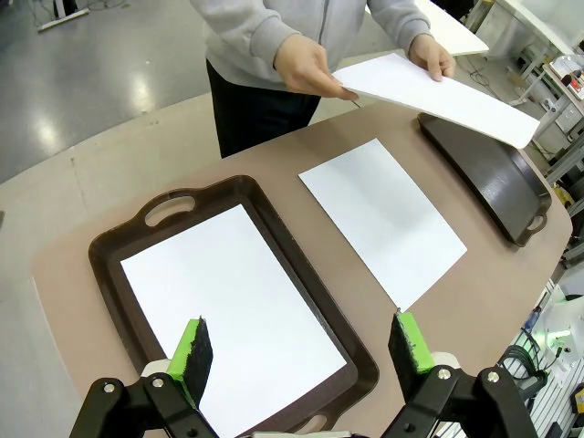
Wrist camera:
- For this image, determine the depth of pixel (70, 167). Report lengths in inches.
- 55.8 in, roughly.
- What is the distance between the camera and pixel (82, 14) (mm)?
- 2053 mm.
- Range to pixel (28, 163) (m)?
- That's 1.370 m.
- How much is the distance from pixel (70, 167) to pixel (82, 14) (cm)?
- It comes to 181.0 cm.
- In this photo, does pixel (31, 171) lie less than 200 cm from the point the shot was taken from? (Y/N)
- Y
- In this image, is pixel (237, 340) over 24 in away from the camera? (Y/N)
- N
